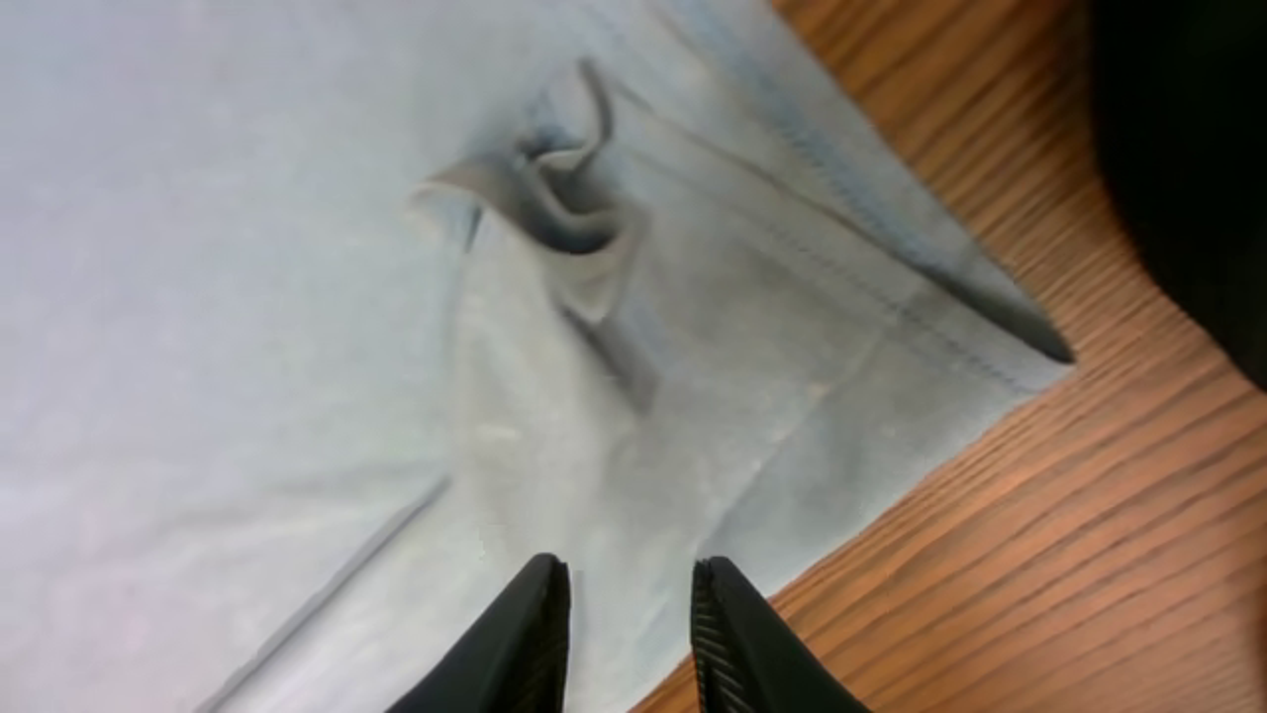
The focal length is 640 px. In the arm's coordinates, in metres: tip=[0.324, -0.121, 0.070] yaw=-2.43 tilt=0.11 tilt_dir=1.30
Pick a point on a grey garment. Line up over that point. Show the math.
Grey garment: pixel (705, 385)
Spot straight below the gripper: (657, 349)
Offset right in the image: about 0.013 m
Offset up in the image: about -0.010 m
Image right, in the arm's axes = (cos(yaw), sin(yaw)) = (cos(-2.43), sin(-2.43)) = (-0.757, -0.653)
Image up, in the arm's axes = (-sin(yaw), cos(yaw)) = (0.653, -0.757)
Move = offset right * image right + offset up * image up = 0.013 * (-0.757, -0.653) + (-0.010) * (0.653, -0.757) = (-0.016, -0.001) m
Goal = tip + move = (0.324, -0.121) + (-0.016, -0.001) = (0.308, -0.122) m
Length of the move = sqrt((-0.016)^2 + (-0.001)^2) = 0.016 m
Already lined up (within 0.02 m)? 0.016 < 0.02, so yes
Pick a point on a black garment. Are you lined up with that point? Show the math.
Black garment: pixel (1176, 48)
Spot straight below the gripper: (657, 349)
Offset right in the image: about 0.095 m
Offset up in the image: about 0.070 m
Image right, in the arm's axes = (cos(yaw), sin(yaw)) = (cos(-2.43), sin(-2.43)) = (-0.757, -0.653)
Image up, in the arm's axes = (-sin(yaw), cos(yaw)) = (0.653, -0.757)
Move = offset right * image right + offset up * image up = 0.095 * (-0.757, -0.653) + 0.070 * (0.653, -0.757) = (-0.026, -0.115) m
Goal = tip + move = (0.324, -0.121) + (-0.026, -0.115) = (0.298, -0.236) m
Length of the move = sqrt((-0.026)^2 + (-0.115)^2) = 0.118 m
Lined up (within 0.02 m)? 0.118 >= 0.02, so no
